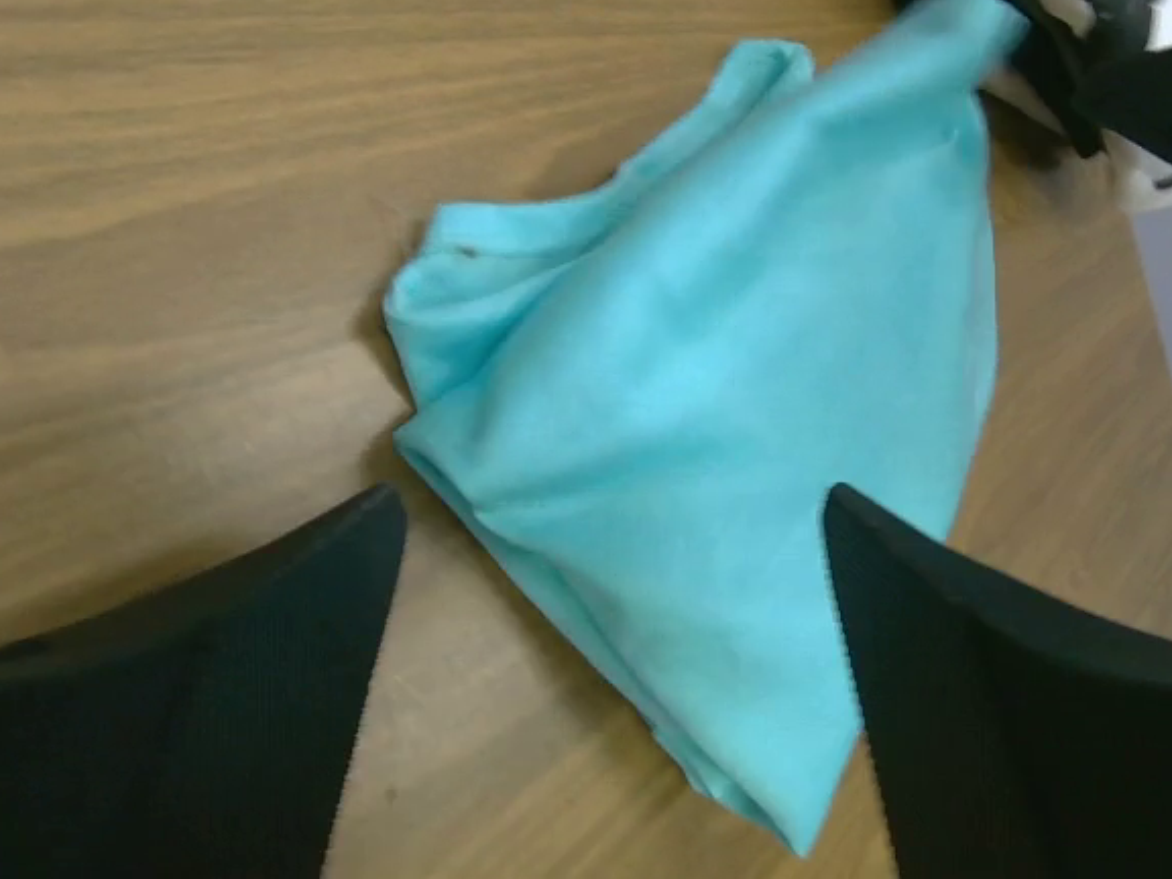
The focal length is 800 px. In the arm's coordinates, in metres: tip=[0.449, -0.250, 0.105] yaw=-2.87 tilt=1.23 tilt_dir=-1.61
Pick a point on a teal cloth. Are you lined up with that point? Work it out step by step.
Teal cloth: at (570, 310)
Going straight down, the gripper lands at: (418, 527)
Gap right in the image ~ 0.019 m
Gap up in the image ~ 0.053 m
Image right, in the arm's axes = (cos(yaw), sin(yaw)) = (cos(-2.87), sin(-2.87)) = (-0.963, -0.268)
Image up, in the arm's axes = (-sin(yaw), cos(yaw)) = (0.268, -0.963)
Move = gap right * image right + gap up * image up = 0.019 * (-0.963, -0.268) + 0.053 * (0.268, -0.963) = (-0.004, -0.056) m
New position = tip + move = (0.449, -0.250) + (-0.004, -0.056) = (0.445, -0.306) m
Distance to move = sqrt((-0.004)**2 + (-0.056)**2) = 0.056 m
Lined up (within 0.02 m)? 0.056 >= 0.02, so no
